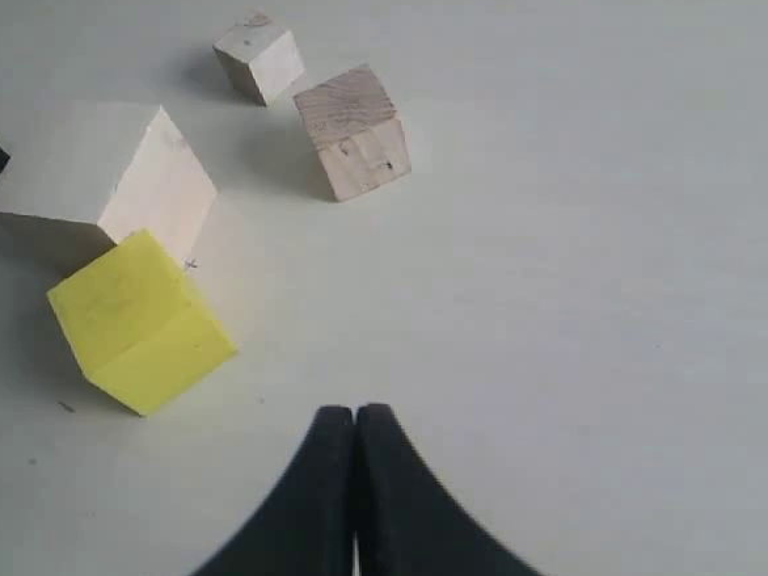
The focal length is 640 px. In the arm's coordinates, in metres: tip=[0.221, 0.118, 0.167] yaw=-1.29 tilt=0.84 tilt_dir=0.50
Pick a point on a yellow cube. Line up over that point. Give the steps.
Yellow cube: pixel (139, 323)
Going straight down, the gripper lands at: (441, 538)
Gap right in the picture ≈ -0.132 m
Gap up in the picture ≈ 0.090 m
Picture right, in the arm's axes = (cos(yaw), sin(yaw)) = (cos(-1.29), sin(-1.29)) = (0.277, -0.961)
Picture up, in the arm's axes = (-sin(yaw), cos(yaw)) = (0.961, 0.277)
Move = gap right × picture right + gap up × picture up = -0.132 × (0.277, -0.961) + 0.090 × (0.961, 0.277) = (0.050, 0.152) m
Goal = tip + move = (0.221, 0.118) + (0.050, 0.152) = (0.271, 0.270) m
Length of the move = √(0.050² + 0.152²) = 0.160 m
Already lined up (within 0.02 m)? 0.160 ≥ 0.02, so no
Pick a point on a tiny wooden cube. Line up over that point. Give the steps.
Tiny wooden cube: pixel (258, 58)
Going straight down, the gripper lands at: (441, 538)
Gap right in the picture ≈ -0.102 m
Gap up in the picture ≈ 0.291 m
Picture right, in the arm's axes = (cos(yaw), sin(yaw)) = (cos(-1.29), sin(-1.29)) = (0.277, -0.961)
Picture up, in the arm's axes = (-sin(yaw), cos(yaw)) = (0.961, 0.277)
Move = gap right × picture right + gap up × picture up = -0.102 × (0.277, -0.961) + 0.291 × (0.961, 0.277) = (0.251, 0.179) m
Goal = tip + move = (0.221, 0.118) + (0.251, 0.179) = (0.472, 0.297) m
Length of the move = √(0.251² + 0.179²) = 0.308 m
Already lined up (within 0.02 m)? 0.308 ≥ 0.02, so no
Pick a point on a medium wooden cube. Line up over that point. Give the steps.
Medium wooden cube: pixel (351, 130)
Going straight down, the gripper lands at: (441, 538)
Gap right in the picture ≈ -0.034 m
Gap up in the picture ≈ 0.203 m
Picture right, in the arm's axes = (cos(yaw), sin(yaw)) = (cos(-1.29), sin(-1.29)) = (0.277, -0.961)
Picture up, in the arm's axes = (-sin(yaw), cos(yaw)) = (0.961, 0.277)
Move = gap right × picture right + gap up × picture up = -0.034 × (0.277, -0.961) + 0.203 × (0.961, 0.277) = (0.186, 0.089) m
Goal = tip + move = (0.221, 0.118) + (0.186, 0.089) = (0.407, 0.207) m
Length of the move = √(0.186² + 0.089²) = 0.206 m
Already lined up (within 0.02 m)? 0.206 ≥ 0.02, so no
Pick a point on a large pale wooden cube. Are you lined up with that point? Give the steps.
Large pale wooden cube: pixel (106, 183)
Going straight down, the gripper lands at: (441, 538)
Gap right in the picture ≈ -0.154 m
Gap up in the picture ≈ 0.163 m
Picture right, in the arm's axes = (cos(yaw), sin(yaw)) = (cos(-1.29), sin(-1.29)) = (0.277, -0.961)
Picture up, in the arm's axes = (-sin(yaw), cos(yaw)) = (0.961, 0.277)
Move = gap right × picture right + gap up × picture up = -0.154 × (0.277, -0.961) + 0.163 × (0.961, 0.277) = (0.114, 0.193) m
Goal = tip + move = (0.221, 0.118) + (0.114, 0.193) = (0.335, 0.311) m
Length of the move = √(0.114² + 0.193²) = 0.224 m
Lined up (within 0.02 m)? 0.224 ≥ 0.02, so no
